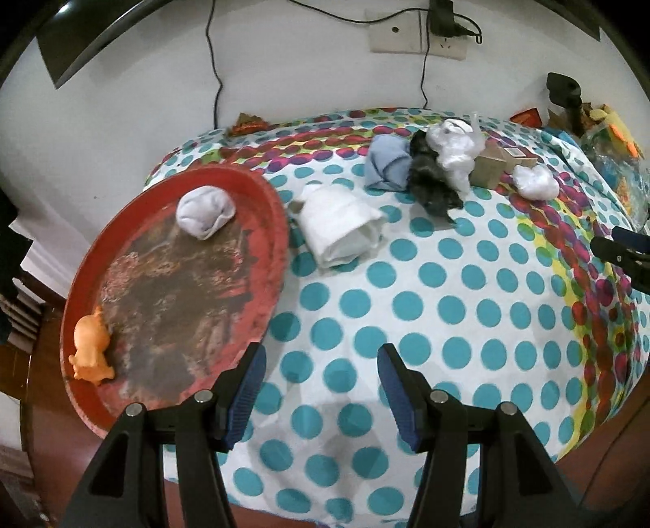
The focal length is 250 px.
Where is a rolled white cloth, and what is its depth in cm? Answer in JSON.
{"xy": [341, 231], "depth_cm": 17.2}
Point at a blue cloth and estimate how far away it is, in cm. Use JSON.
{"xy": [386, 162], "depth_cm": 22.4}
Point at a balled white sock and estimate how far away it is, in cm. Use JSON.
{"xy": [204, 211], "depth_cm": 22.6}
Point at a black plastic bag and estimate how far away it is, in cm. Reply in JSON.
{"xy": [430, 178], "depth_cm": 20.5}
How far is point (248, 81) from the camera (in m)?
0.304
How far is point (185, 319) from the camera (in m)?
0.204
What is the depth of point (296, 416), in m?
0.153
